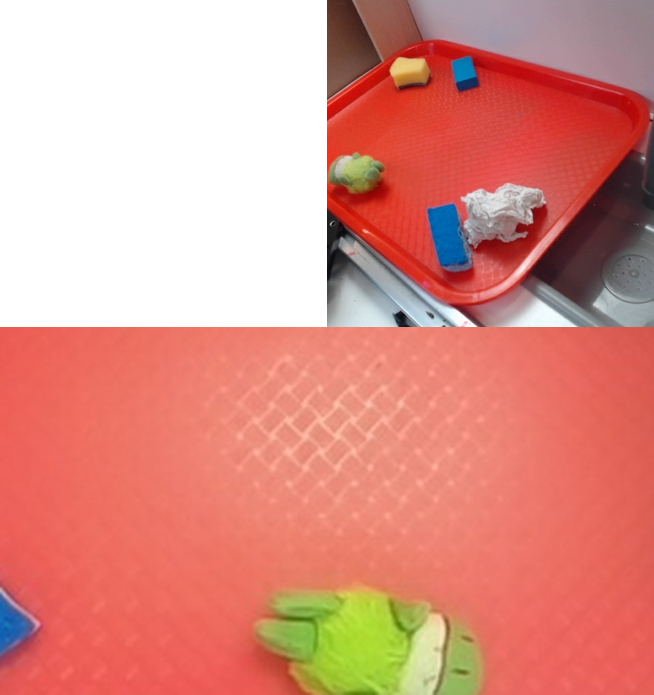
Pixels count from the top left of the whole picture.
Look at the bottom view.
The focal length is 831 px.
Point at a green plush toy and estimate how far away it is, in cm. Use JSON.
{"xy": [377, 653], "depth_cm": 27.9}
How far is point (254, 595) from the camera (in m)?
0.302
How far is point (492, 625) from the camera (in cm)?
30.3
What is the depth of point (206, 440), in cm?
30.9
